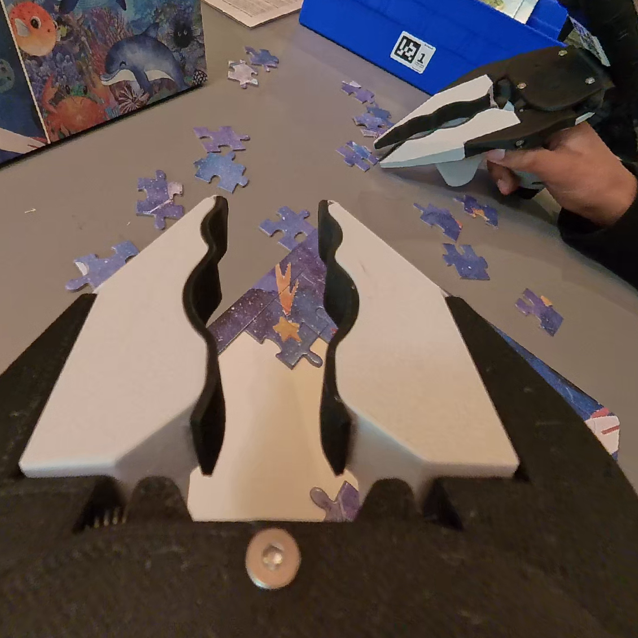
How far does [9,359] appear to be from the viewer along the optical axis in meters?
0.18

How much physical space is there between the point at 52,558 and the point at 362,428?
43 mm

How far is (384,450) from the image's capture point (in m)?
0.07

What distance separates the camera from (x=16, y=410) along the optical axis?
70 millimetres

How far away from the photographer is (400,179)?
0.37m

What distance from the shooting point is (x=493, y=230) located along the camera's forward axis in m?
0.38

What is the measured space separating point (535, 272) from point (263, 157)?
0.23 metres

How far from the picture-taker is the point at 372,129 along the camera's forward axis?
1.309 ft

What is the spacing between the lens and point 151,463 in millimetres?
67

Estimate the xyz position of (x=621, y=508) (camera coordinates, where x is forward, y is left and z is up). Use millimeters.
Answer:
(67, -38, -23)

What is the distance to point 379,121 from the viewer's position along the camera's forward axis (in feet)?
1.34

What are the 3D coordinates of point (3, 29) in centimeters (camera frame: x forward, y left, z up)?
(19.7, 16.0, 14.8)

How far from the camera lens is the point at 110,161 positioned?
261mm

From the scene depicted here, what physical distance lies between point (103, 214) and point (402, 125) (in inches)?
9.56

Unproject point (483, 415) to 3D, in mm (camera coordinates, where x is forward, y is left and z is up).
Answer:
(76, -25, -13)
